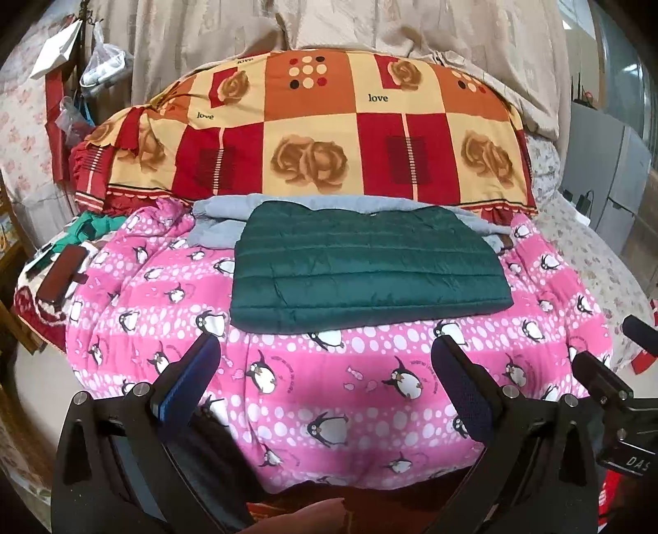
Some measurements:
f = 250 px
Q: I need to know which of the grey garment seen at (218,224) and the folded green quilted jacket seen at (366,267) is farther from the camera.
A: The farther one is the grey garment.
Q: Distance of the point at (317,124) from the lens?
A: Somewhere near 61.5 cm.
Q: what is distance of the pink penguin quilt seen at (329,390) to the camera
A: About 30.1 cm.
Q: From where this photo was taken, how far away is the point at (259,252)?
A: Its depth is about 38.0 cm.
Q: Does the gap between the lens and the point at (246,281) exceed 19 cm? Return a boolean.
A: True
